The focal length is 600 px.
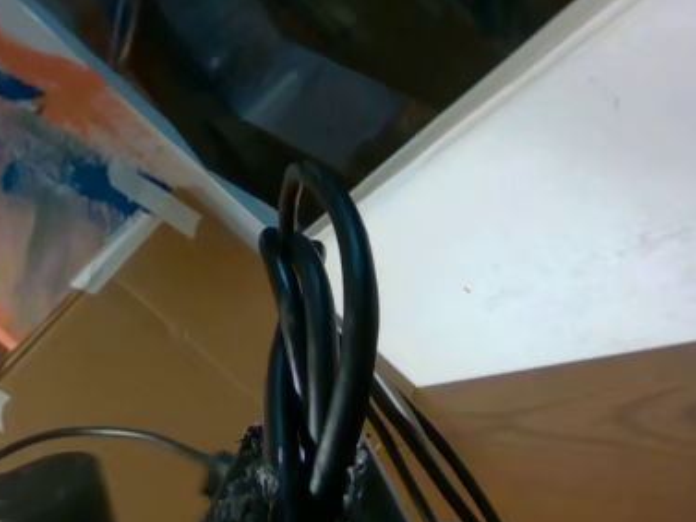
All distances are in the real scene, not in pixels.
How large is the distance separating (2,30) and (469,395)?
1.063 meters

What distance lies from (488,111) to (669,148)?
16.9 cm

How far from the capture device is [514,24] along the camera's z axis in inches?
64.31

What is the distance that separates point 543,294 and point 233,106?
2.007 feet

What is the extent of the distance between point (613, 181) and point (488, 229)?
179 millimetres

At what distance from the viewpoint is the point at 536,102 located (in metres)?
0.599

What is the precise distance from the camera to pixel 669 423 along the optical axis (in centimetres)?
65.0

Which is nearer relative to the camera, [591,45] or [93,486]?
[93,486]

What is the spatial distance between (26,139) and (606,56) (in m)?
0.926

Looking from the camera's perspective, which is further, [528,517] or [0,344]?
[0,344]

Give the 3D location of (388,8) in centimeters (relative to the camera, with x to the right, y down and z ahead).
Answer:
(9.4, -60.7, 145.6)

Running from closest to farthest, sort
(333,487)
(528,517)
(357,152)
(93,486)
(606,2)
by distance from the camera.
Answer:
(333,487) < (93,486) < (606,2) < (528,517) < (357,152)

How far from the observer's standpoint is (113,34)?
1.144 m

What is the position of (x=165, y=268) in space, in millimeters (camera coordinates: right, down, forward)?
(-331, 13, 1057)

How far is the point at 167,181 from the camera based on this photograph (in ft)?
3.633

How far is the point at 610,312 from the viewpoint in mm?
755

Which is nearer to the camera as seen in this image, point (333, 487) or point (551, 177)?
point (333, 487)

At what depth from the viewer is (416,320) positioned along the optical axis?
1023mm

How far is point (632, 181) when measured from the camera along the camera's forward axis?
60.5cm

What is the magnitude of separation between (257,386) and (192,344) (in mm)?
140

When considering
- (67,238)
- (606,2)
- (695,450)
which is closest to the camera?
(606,2)

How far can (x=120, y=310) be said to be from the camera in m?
1.002

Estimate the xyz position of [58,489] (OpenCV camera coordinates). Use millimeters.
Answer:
(-128, 101, 251)
